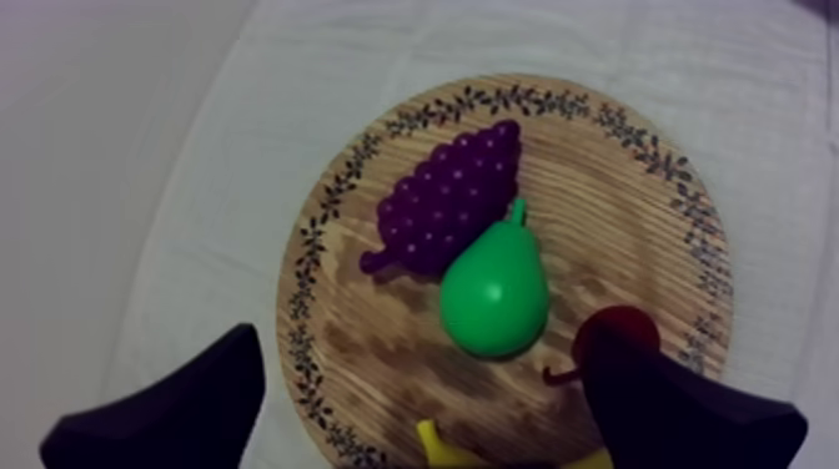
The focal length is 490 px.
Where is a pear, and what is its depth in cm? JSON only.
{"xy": [493, 291], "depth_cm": 26.6}
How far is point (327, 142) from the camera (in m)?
0.42
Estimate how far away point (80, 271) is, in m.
0.42
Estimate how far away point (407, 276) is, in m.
0.35
